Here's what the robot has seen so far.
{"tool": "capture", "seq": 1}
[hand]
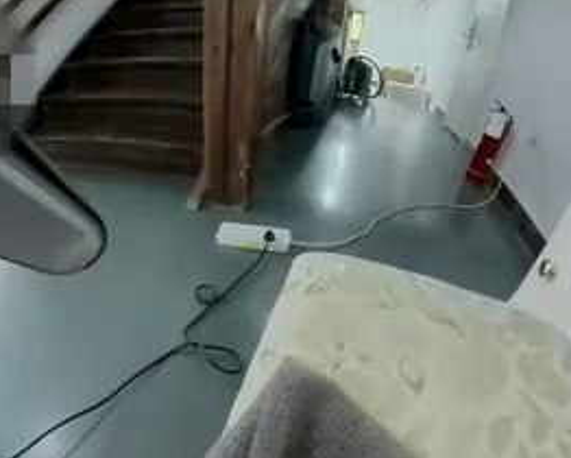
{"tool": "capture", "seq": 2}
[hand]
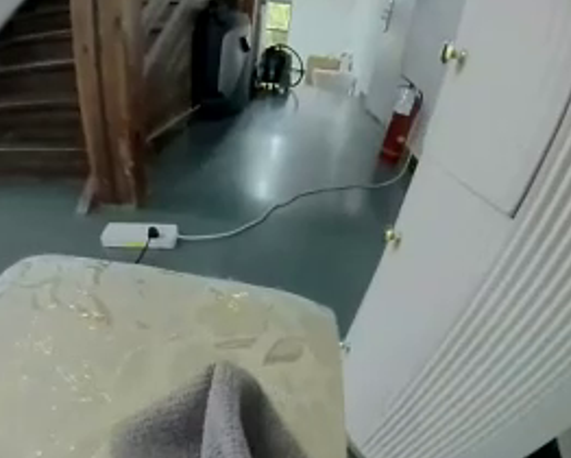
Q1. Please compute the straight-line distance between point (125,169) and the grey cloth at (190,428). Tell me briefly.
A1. About 112.7cm, straight-line.

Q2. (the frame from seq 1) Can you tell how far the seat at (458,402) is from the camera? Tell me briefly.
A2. Approximately 14.7cm.

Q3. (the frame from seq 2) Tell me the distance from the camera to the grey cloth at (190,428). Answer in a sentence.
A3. Its depth is about 10.8cm.

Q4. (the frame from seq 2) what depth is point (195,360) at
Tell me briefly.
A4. Around 14.9cm.

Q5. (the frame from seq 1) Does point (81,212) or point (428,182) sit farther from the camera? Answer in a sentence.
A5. Point (428,182) is further away.

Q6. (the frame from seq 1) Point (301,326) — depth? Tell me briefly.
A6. Around 18.3cm.

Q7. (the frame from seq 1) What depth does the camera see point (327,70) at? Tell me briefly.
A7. Roughly 239.3cm.

